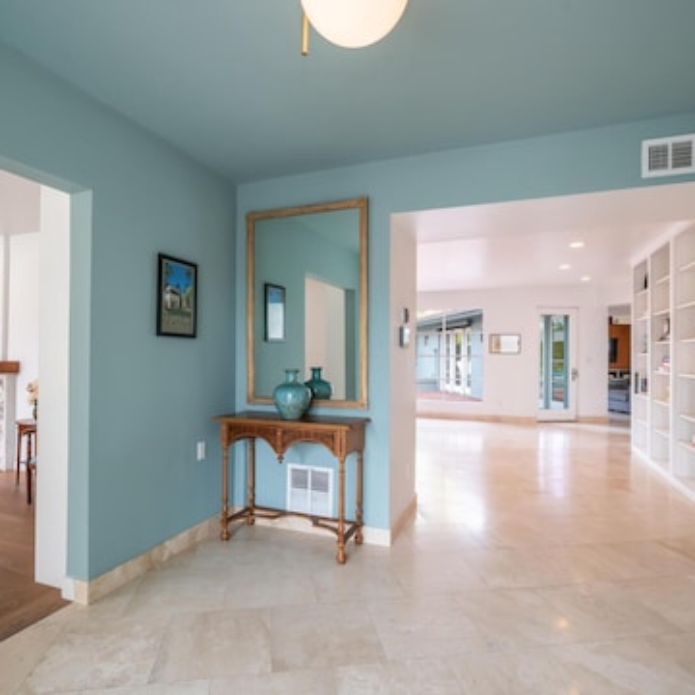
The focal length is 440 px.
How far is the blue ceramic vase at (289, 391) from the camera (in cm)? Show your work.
Edge pixels: (292, 368), (292, 420)
Actual size ≈ 33.6 cm
Apparent size = 420 - 368 = 52 px
Distance from the camera = focal length * actual size / apparent size = 440 * 33.6 / 52 = 284.3 cm
